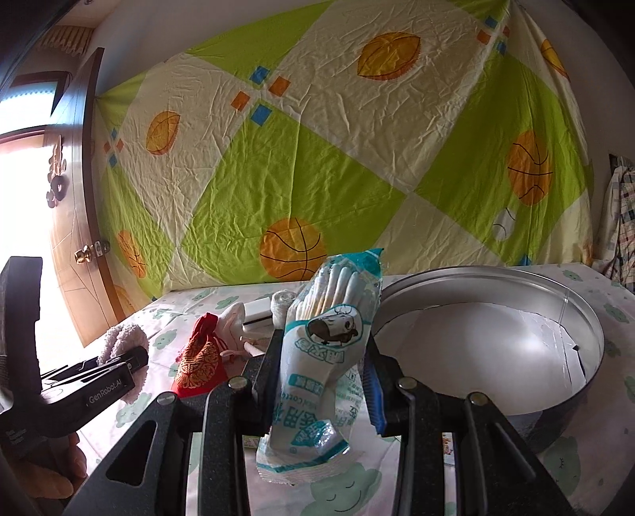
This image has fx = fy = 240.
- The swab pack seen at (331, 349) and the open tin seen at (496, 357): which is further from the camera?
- The open tin, I'd say.
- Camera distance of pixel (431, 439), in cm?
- Somewhere near 5 cm.
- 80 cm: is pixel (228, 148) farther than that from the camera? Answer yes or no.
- no
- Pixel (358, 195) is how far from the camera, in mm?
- Its depth is about 437 mm.
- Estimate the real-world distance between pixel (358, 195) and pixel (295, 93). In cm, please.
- Around 25 cm, point to point.
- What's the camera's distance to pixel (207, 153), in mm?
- I'd say 460 mm.
